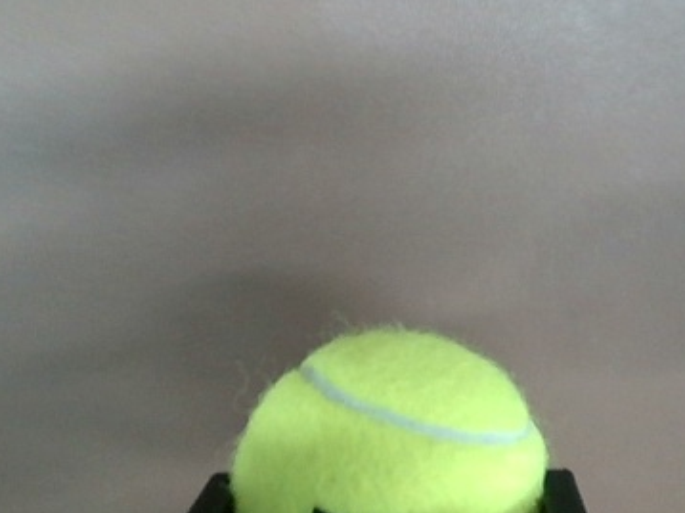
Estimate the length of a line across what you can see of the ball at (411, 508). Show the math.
Real size ≈ 5.6 cm
Edges: (236, 508), (538, 508)
Size in pixels = 538 - 236 = 302 px
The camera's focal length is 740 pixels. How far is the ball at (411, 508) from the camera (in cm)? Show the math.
Distance = focal length × real size / size in pixels = 740 × 5.6 / 302 = 13.7 cm
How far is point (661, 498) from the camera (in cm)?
29.5
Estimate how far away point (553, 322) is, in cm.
27.4
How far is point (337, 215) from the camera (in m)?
0.262
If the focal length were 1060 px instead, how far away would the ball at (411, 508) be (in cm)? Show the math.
Distance = focal length × real size / size in pixels = 1060 × 5.6 / 302 = 19.7 cm
